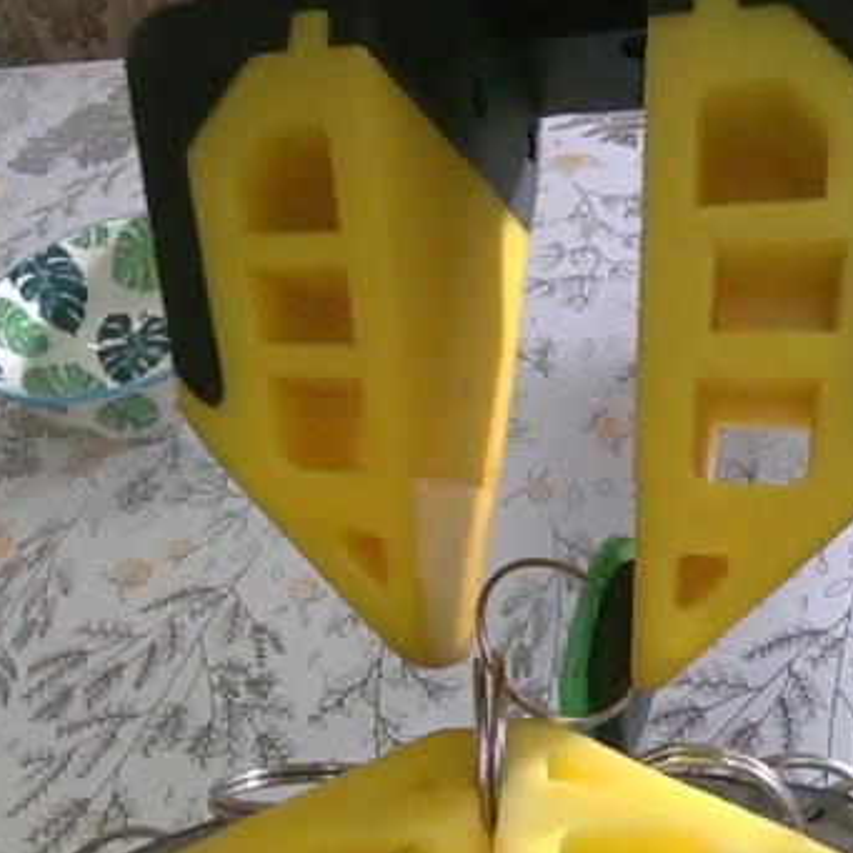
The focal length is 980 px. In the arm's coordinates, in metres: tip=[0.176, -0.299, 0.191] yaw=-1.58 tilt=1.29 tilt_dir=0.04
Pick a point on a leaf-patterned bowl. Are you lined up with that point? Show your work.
Leaf-patterned bowl: at (68, 331)
Where the gripper would land if lowered straight down: below the picture
Error right in the picture ≈ -0.204 m
Error up in the picture ≈ 0.290 m
Picture right, in the arm's axes = (cos(yaw), sin(yaw)) = (cos(-1.58), sin(-1.58)) = (-0.009, -1.000)
Picture up, in the arm's axes = (-sin(yaw), cos(yaw)) = (1.000, -0.009)
Move = error right * picture right + error up * picture up = -0.204 * (-0.009, -1.000) + 0.290 * (1.000, -0.009) = (0.292, 0.201) m
Target = tip + move = (0.176, -0.299) + (0.292, 0.201) = (0.468, -0.098) m
Distance to move = sqrt(0.292^2 + 0.201^2) = 0.354 m
Lined up (within 0.02 m)? 0.354 >= 0.02, so no
